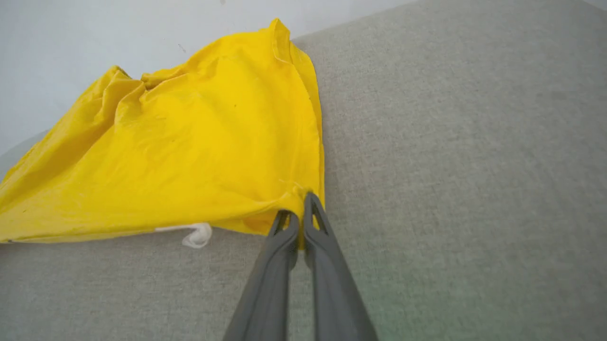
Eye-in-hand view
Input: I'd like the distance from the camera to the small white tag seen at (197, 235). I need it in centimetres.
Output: Roughly 15cm.
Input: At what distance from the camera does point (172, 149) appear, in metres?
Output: The camera is 0.20m from point (172, 149).
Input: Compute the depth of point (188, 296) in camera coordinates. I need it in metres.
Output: Point (188, 296) sits about 0.14m away.
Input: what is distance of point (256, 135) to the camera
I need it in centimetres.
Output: The camera is 17cm from point (256, 135).
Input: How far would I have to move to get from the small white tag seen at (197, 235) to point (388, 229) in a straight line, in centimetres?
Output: roughly 12cm
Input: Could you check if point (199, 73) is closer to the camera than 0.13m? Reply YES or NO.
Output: NO
